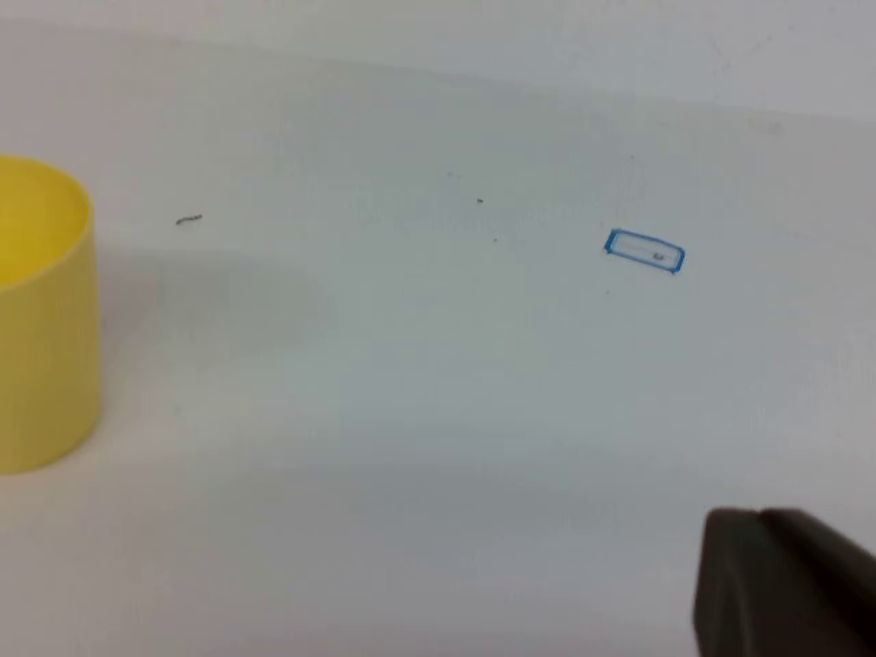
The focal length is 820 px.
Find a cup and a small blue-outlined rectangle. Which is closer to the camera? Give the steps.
Cup: pixel (43, 315), depth: about 24.2 cm
Small blue-outlined rectangle: pixel (643, 252), depth: about 38.7 cm
Depths: 24.2 < 38.7
Answer: cup
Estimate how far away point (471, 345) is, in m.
0.332
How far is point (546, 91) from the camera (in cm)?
49.2
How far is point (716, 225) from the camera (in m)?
0.409
